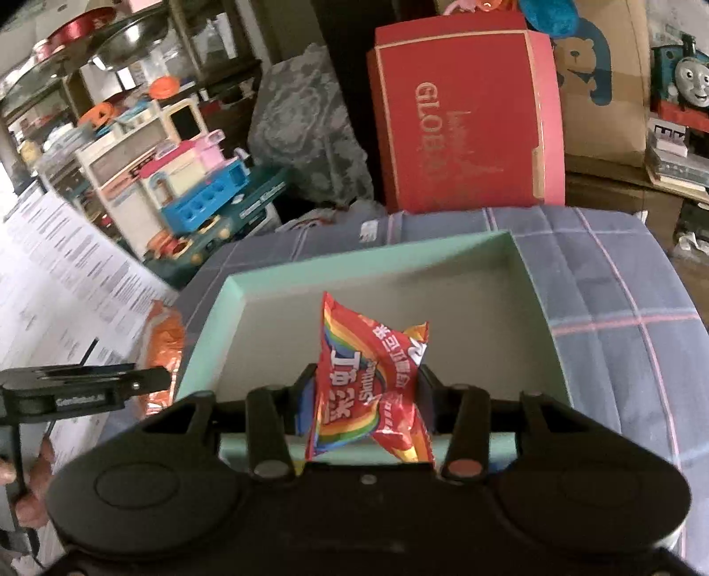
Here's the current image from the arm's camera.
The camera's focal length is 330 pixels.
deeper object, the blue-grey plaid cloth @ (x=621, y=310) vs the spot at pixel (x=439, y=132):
spot at pixel (x=439, y=132)
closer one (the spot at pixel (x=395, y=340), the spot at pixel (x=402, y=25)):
spot at pixel (x=395, y=340)
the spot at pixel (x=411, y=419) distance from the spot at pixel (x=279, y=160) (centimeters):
109.7
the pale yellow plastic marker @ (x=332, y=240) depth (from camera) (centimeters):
Pale yellow plastic marker not found.
